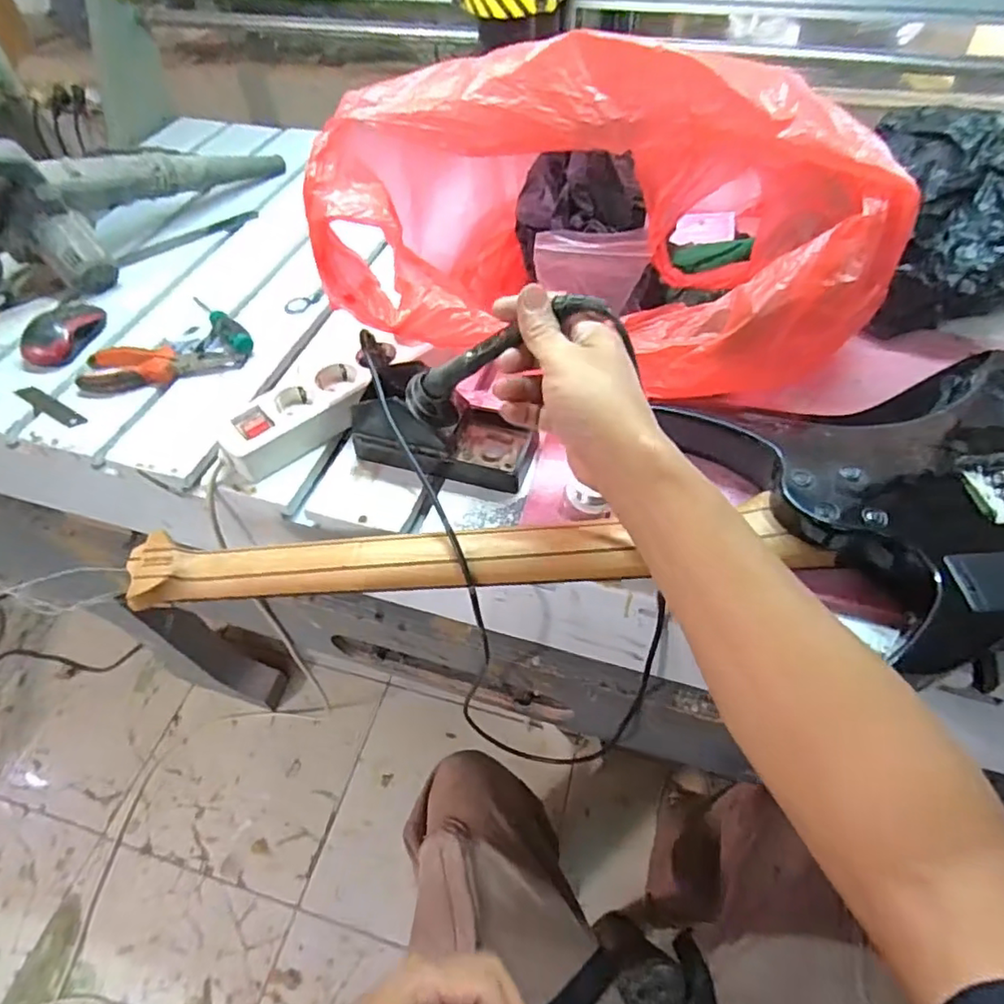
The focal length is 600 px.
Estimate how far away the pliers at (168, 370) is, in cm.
61.0
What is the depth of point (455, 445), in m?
0.48
